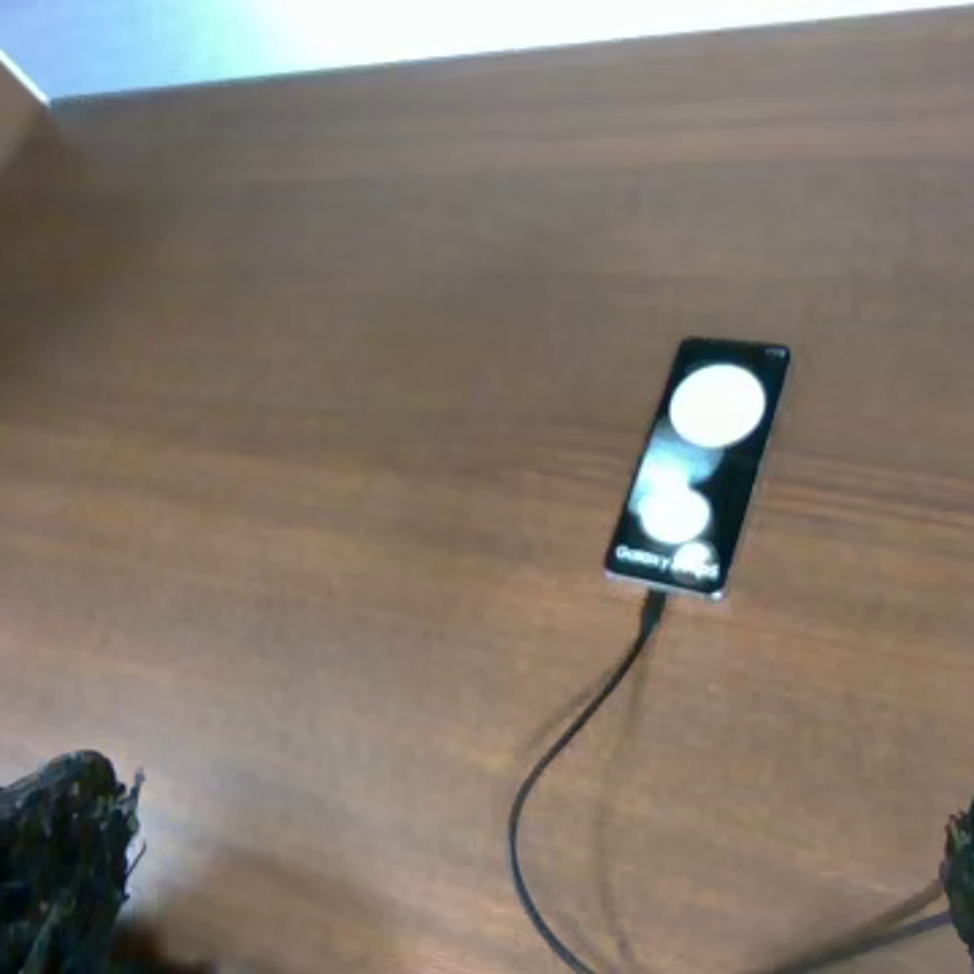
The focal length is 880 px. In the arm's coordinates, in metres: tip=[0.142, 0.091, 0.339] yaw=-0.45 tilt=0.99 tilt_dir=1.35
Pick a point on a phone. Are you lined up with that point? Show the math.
Phone: pixel (693, 485)
Going straight down, the gripper lands at: (809, 946)
Error right in the image ≈ -0.033 m
Error up in the image ≈ 0.238 m
Image right, in the arm's axes = (cos(yaw), sin(yaw)) = (cos(-0.45), sin(-0.45)) = (0.900, -0.435)
Image up, in the arm's axes = (-sin(yaw), cos(yaw)) = (0.435, 0.900)
Move = error right * image right + error up * image up = -0.033 * (0.900, -0.435) + 0.238 * (0.435, 0.900) = (0.074, 0.229) m
Target = tip + move = (0.142, 0.091) + (0.074, 0.229) = (0.216, 0.320) m
Length of the move = sqrt(0.074^2 + 0.229^2) = 0.241 m
Lined up (within 0.02 m)? 0.241 >= 0.02, so no
